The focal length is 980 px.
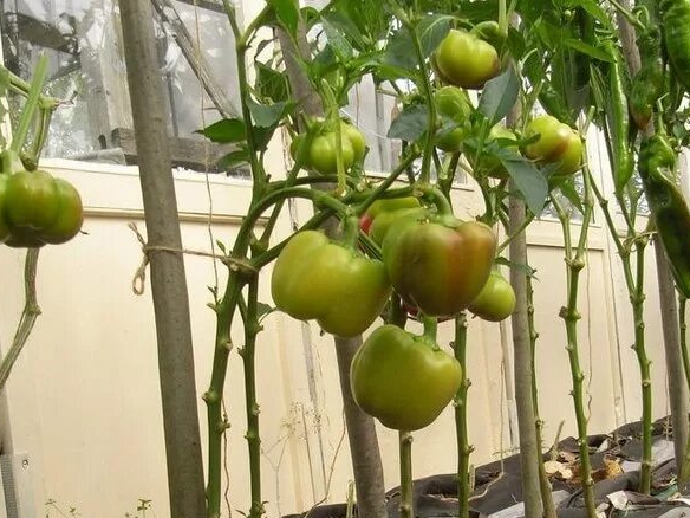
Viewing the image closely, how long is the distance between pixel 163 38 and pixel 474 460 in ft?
4.66

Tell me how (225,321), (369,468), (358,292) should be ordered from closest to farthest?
(358,292) < (225,321) < (369,468)

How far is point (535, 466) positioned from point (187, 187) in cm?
99

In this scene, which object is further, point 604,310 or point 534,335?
point 604,310

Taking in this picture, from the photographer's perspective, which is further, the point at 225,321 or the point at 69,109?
the point at 69,109

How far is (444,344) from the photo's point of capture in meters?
2.80

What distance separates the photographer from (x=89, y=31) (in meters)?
1.99

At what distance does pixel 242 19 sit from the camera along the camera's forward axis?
2.28 metres

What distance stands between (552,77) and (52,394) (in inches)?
41.5

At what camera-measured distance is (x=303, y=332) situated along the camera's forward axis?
7.48 ft

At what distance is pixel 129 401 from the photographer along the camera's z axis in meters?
1.92

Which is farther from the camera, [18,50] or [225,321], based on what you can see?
[18,50]

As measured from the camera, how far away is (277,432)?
2.20 metres

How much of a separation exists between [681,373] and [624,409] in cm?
199

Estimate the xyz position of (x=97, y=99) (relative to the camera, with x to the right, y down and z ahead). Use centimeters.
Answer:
(-50, -32, 199)

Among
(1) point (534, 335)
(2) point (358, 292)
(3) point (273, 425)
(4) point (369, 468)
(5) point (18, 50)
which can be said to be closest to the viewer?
(2) point (358, 292)

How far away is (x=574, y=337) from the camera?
58.8 inches

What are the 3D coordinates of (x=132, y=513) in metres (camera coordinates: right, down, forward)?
(-0.41, 0.49, 1.88)

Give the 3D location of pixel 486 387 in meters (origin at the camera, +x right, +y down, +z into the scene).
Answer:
(0.41, 0.38, 2.83)

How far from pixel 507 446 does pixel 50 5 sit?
1.77 metres

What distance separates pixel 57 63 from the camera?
193 cm

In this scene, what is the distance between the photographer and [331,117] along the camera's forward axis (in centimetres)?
79

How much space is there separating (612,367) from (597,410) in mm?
176
